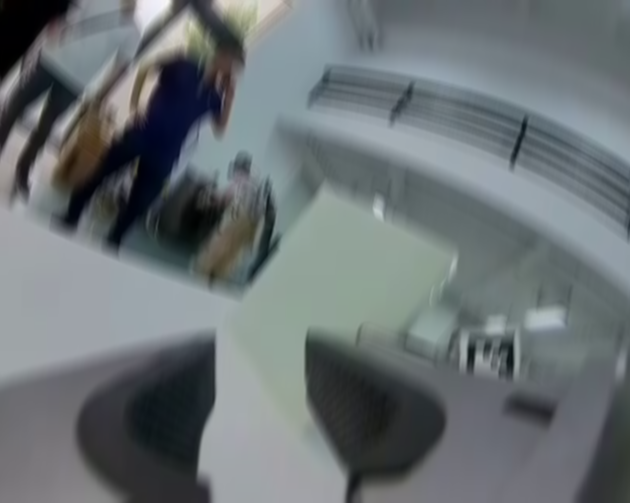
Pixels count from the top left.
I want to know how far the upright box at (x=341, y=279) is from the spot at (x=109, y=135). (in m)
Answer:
Roughly 2.59 meters
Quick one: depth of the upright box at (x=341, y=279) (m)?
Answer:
Roughly 0.35 meters
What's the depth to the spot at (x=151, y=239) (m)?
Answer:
Roughly 2.09 meters
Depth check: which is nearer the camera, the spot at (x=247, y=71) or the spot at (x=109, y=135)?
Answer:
The spot at (x=109, y=135)
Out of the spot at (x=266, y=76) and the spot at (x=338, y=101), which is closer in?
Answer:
The spot at (x=266, y=76)
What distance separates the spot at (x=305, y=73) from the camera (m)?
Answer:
Roughly 3.20 meters
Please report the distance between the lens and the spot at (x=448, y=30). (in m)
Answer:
Roughly 2.60 meters
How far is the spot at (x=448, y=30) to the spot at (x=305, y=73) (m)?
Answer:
Roughly 2.40 meters
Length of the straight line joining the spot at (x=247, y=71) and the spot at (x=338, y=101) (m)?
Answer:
Roughly 1.44 meters
